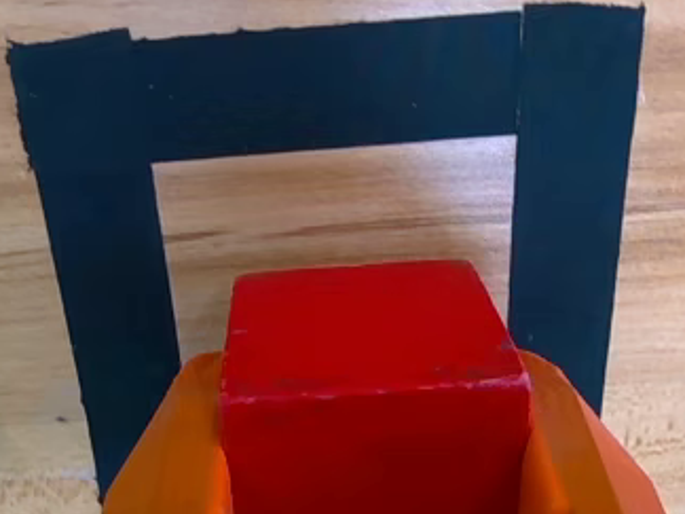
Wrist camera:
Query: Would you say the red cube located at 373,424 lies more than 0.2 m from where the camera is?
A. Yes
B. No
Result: B. No
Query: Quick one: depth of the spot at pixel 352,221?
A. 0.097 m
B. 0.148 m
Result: B. 0.148 m
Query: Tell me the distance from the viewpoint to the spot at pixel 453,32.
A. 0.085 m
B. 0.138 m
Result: B. 0.138 m
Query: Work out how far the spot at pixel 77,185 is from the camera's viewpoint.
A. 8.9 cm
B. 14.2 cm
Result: B. 14.2 cm
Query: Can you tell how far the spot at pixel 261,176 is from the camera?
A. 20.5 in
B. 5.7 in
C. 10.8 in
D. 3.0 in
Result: B. 5.7 in
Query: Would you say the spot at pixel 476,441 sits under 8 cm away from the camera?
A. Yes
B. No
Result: B. No
